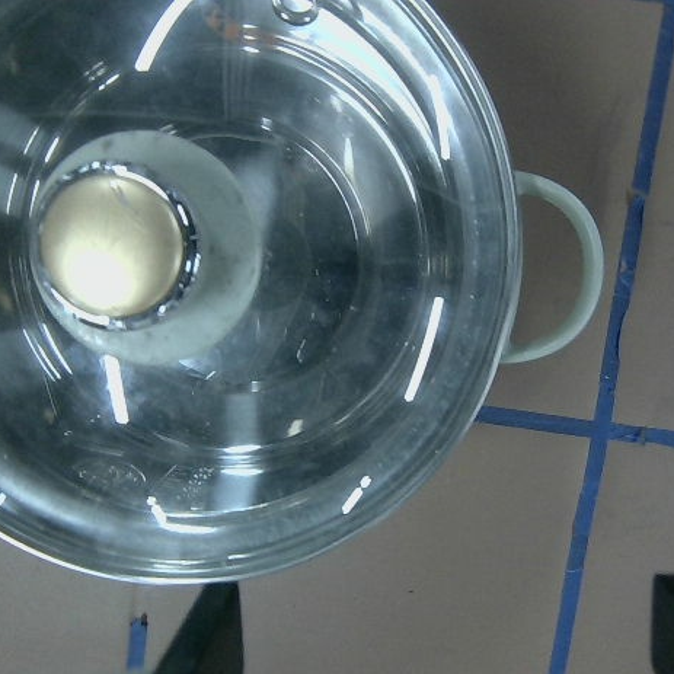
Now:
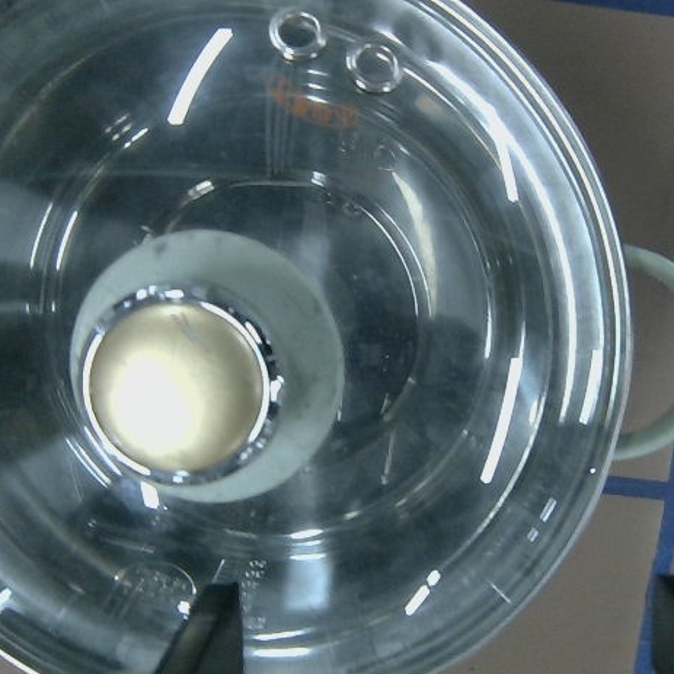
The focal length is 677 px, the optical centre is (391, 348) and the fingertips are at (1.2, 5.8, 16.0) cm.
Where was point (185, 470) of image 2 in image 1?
[114, 316]
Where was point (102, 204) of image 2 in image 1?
[81, 139]
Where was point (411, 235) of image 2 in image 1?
[350, 174]
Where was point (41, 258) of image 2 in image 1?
[22, 179]
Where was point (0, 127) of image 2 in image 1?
out of view
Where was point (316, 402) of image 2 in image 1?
[237, 280]
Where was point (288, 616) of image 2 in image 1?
[227, 503]
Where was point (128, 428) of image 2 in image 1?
[69, 277]
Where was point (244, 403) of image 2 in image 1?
[165, 261]
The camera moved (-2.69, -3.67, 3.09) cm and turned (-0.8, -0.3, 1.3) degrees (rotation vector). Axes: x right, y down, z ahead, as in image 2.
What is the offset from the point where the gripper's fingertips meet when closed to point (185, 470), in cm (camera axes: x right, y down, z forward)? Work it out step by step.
Match in image 1: (114, 316)
Lens distortion: small
Corrected for the turn = (114, 316) rotated by (0.8, 0.3, -1.3) degrees = (117, 313)
Parallax in y = 313 - 470 = -157 px
Pixels from centre = 313 - 348 = -35 px
Depth = (focal length * move down - pixels from centre * move ahead) / parallax = (677 * (-3.67) - (-35) * 3.09) / (-157) = (-2484.59 - (-108.15)) / (-157) = -2376.44 / (-157) = 15.1 cm
Right of the camera = (x - centre x) * depth / focal length = (185 - 391) * 15.1 / 677 = -4.6 cm
Down from the camera = (y - centre y) * depth / focal length = (470 - 348) * 15.1 / 677 = 2.7 cm
Offset = (right, down, depth) - fingertips = (-4.6, 2.7, 15.1) - (1.2, 5.8, 16.0) = (-5.8, -3.1, -0.9) cm
Between the fingers? no
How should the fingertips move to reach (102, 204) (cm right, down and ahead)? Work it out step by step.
Match in image 1: (81, 139)
Lens distortion: small
Corrected for the turn = (81, 139) rotated by (0.8, 0.3, -1.3) degrees = (79, 136)
Parallax in y = 136 - 204 = -68 px
Pixels from centre = 136 - 348 = -212 px
Depth = (focal length * move down - pixels from centre * move ahead) / parallax = (677 * (-3.67) - (-212) * 3.09) / (-68) = (-2484.59 - (-655.08)) / (-68) = -1829.51 / (-68) = 26.9 cm
Right of the camera = (x - centre x) * depth / focal length = (102 - 391) * 26.9 / 677 = -11.5 cm
Down from the camera = (y - centre y) * depth / focal length = (204 - 348) * 26.9 / 677 = -5.7 cm
Offset = (right, down, depth) - fingertips = (-11.5, -5.7, 26.9) - (1.2, 5.8, 16.0) = (-12.7, -11.5, 10.9) cm
Between the fingers? no
